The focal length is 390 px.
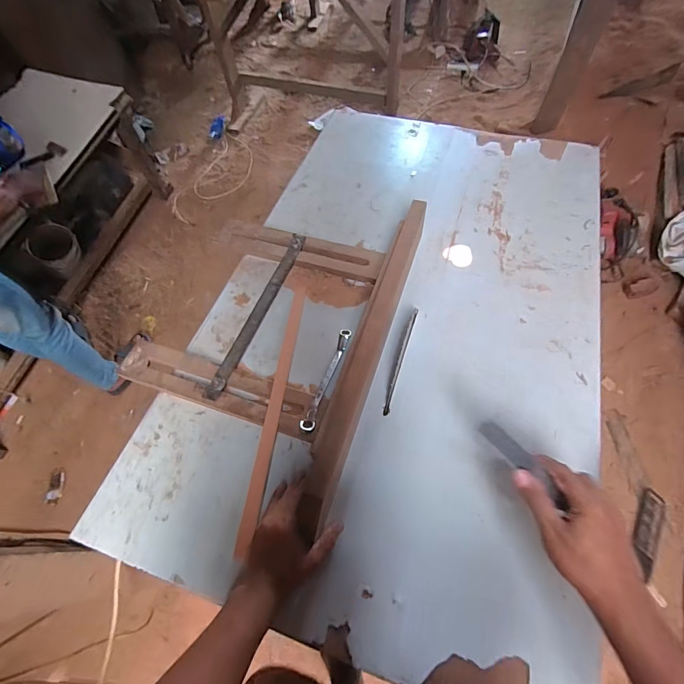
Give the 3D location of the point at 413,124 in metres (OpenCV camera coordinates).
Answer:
(0.198, -0.599, 1.064)

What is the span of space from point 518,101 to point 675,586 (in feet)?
6.789

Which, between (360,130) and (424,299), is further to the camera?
(360,130)

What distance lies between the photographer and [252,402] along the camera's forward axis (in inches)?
26.02

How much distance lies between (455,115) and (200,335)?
1.914 m

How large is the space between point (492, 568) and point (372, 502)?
0.592 ft

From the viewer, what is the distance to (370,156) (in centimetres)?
100.5

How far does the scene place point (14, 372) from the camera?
5.140 feet

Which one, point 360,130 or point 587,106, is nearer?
point 360,130

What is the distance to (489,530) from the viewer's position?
0.551m

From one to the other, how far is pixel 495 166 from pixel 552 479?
31.28 inches

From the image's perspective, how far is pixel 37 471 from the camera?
5.059 ft

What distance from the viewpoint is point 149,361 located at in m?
0.715

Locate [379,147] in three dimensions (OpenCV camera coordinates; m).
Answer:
(0.099, -0.514, 1.021)

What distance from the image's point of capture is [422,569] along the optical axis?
1.753 feet

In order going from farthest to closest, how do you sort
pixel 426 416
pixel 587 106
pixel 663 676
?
1. pixel 587 106
2. pixel 426 416
3. pixel 663 676

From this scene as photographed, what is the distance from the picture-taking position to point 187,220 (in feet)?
6.411

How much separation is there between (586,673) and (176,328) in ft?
5.620

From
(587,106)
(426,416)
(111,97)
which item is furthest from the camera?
(587,106)

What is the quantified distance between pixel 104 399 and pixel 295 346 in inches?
52.12

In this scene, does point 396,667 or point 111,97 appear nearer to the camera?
point 396,667

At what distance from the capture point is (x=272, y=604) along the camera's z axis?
18.52 inches

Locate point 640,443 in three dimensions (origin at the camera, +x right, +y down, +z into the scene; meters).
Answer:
(1.112, 0.376, 1.449)
